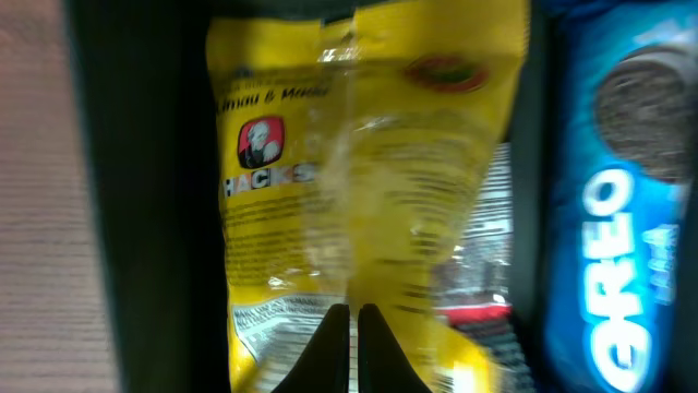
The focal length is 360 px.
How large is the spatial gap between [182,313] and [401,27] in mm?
133

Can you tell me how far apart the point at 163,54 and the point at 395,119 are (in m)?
0.085

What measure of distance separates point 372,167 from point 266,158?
0.036 meters

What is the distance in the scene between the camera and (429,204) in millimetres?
123

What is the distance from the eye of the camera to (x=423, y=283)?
0.123m

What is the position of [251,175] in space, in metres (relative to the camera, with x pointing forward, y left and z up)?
(0.123, 0.035, 0.008)

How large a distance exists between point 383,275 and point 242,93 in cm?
8.0

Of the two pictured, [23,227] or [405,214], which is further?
[23,227]

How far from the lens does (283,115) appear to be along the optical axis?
0.395 ft

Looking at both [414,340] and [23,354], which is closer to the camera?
[414,340]

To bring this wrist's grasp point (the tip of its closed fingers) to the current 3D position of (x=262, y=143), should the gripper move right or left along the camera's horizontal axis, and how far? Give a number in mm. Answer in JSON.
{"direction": "left", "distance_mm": 30}

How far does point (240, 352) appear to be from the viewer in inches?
4.89

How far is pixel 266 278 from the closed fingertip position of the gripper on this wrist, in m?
0.037

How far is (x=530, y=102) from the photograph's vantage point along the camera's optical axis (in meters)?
0.146

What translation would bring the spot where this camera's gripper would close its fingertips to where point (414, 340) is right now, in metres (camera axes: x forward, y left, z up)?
(0.024, -0.022, -0.014)

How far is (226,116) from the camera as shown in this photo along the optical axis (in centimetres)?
12.6

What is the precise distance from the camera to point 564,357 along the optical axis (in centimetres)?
14.3

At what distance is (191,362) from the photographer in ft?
0.453

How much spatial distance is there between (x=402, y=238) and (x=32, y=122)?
0.498 feet

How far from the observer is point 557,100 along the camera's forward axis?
0.138 m

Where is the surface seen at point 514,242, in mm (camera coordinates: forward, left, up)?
(156, -71, -20)

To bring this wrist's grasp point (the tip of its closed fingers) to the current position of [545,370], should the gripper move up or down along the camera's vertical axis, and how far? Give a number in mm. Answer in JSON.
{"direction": "down", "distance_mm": 40}

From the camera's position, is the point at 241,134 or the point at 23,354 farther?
the point at 23,354

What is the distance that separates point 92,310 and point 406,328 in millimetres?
137

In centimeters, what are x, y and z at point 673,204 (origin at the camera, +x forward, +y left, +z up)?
(12.1, -11.1, -0.3)
